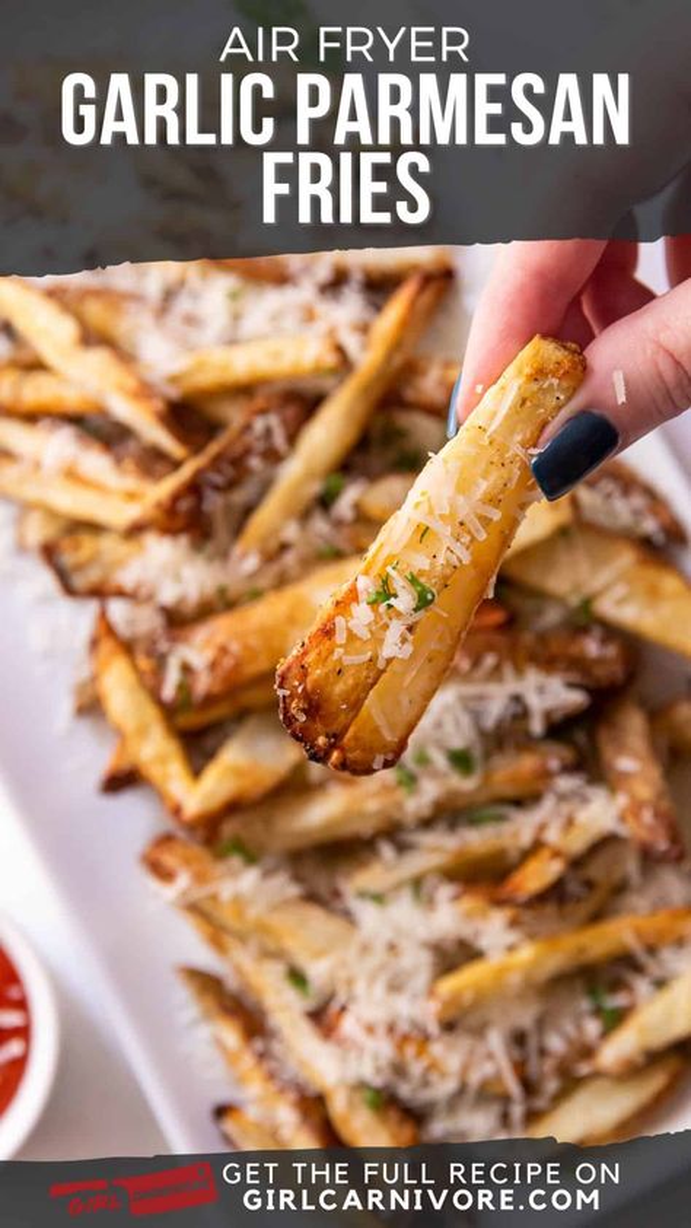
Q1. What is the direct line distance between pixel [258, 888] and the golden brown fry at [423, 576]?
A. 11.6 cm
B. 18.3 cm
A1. B.

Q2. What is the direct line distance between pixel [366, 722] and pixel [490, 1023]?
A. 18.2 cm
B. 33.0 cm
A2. A.

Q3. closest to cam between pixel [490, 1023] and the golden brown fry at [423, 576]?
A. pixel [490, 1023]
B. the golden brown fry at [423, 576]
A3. B.

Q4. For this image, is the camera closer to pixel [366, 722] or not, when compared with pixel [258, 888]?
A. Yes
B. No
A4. A.

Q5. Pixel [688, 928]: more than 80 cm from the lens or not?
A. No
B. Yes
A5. A.

